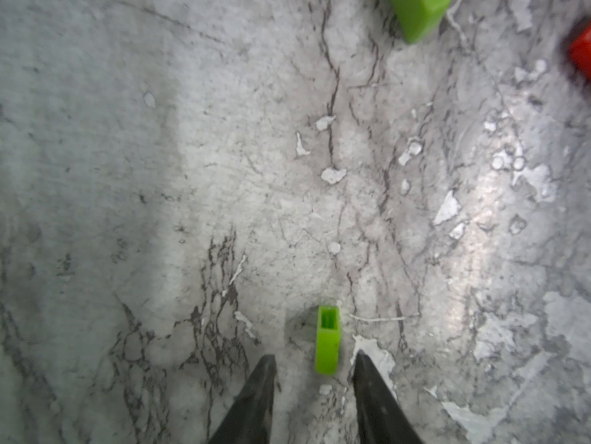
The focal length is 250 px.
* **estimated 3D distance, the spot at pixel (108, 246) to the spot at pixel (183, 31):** 0.082m.
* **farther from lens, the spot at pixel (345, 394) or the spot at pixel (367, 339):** The spot at pixel (367, 339).
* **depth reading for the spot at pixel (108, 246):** 0.104m.
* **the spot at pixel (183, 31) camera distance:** 0.093m.
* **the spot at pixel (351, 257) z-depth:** 0.098m.
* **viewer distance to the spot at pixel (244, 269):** 0.102m.
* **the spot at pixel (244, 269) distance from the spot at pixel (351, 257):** 0.044m.
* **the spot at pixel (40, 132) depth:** 0.101m.
